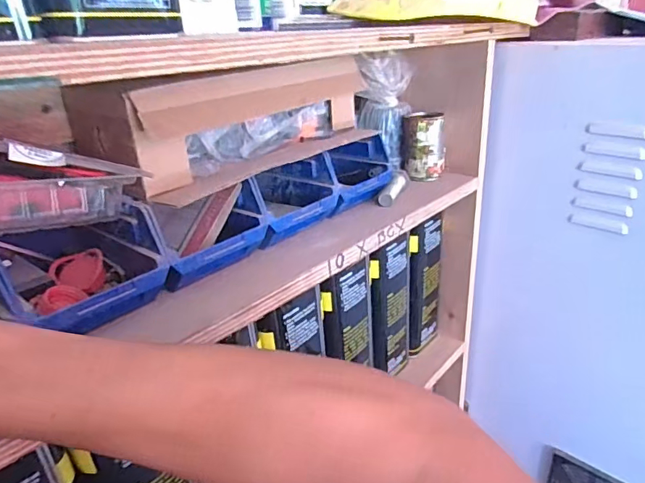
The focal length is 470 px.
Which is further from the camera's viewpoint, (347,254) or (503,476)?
(347,254)

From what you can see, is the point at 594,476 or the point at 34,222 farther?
the point at 594,476

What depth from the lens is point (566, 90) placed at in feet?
1.818

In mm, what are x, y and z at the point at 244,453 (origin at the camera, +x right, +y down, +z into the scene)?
(-39, 105, 234)

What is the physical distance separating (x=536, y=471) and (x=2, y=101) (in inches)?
34.18

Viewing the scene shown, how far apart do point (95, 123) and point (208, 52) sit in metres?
0.160

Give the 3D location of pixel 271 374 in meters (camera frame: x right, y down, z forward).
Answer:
(-0.026, 0.068, 0.240)

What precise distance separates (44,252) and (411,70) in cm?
48.5

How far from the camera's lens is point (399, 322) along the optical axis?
25.67 inches

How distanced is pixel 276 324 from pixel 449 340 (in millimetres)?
391

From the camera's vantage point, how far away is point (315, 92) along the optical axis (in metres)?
0.496

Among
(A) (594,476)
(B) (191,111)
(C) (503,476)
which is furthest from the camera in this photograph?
(A) (594,476)

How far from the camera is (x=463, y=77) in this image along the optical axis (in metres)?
0.596

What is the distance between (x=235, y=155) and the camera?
454 mm

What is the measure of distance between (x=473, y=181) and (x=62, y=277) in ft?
1.629

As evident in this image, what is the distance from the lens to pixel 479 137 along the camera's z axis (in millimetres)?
617

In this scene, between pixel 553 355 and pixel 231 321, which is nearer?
pixel 231 321

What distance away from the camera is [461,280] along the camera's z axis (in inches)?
28.06

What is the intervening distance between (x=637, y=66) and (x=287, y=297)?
46.1cm

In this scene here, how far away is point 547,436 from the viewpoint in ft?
2.417

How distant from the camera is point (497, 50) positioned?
59.7 cm

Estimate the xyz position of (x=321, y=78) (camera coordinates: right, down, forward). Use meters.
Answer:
(0.000, -0.174, 0.496)

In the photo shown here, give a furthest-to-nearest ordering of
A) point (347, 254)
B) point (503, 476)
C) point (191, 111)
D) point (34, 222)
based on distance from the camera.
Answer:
point (347, 254) → point (191, 111) → point (34, 222) → point (503, 476)
